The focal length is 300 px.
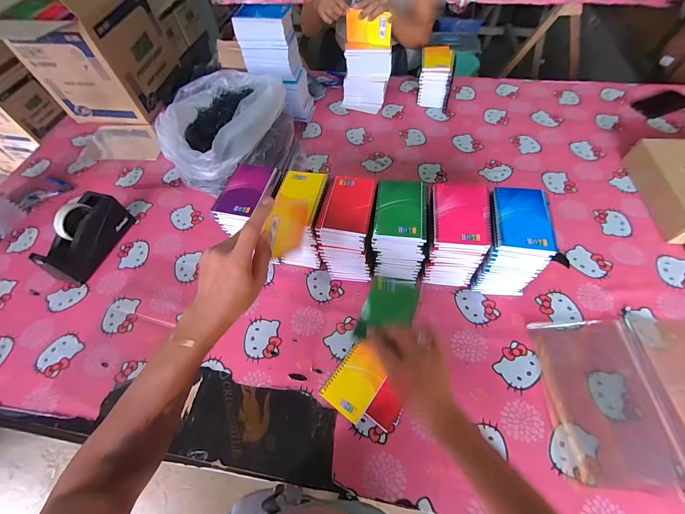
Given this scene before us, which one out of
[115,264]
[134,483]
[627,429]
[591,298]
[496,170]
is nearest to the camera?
[134,483]

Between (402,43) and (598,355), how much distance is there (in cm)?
111.8

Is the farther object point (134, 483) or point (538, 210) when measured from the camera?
point (538, 210)

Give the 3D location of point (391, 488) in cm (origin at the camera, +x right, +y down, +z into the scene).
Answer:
(7.7, 36.3, 46.9)

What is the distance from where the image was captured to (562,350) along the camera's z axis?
562 millimetres

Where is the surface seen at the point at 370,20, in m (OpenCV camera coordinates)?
(0.080, -0.666, 0.844)

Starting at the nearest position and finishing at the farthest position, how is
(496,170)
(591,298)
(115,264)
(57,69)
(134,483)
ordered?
(134,483)
(591,298)
(115,264)
(496,170)
(57,69)

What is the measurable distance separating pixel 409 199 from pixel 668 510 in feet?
2.00

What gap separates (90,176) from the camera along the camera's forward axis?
0.91 m

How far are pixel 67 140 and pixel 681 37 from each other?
102.36 inches

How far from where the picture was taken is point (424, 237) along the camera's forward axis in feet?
1.69

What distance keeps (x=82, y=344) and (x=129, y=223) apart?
0.31 meters

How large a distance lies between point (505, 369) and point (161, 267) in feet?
2.53

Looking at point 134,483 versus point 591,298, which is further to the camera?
point 591,298

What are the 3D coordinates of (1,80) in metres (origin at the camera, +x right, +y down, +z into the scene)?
(-1.913, -0.990, 1.683)

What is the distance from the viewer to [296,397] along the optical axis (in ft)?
1.79

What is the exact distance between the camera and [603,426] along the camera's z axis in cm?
49.6

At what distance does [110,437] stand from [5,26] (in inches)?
48.91

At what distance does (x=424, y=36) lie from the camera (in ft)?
3.54

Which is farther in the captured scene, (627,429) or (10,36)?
(10,36)

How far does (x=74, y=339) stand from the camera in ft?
2.06

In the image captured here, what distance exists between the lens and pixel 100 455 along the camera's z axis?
11.96 inches

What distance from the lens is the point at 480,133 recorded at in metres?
0.92
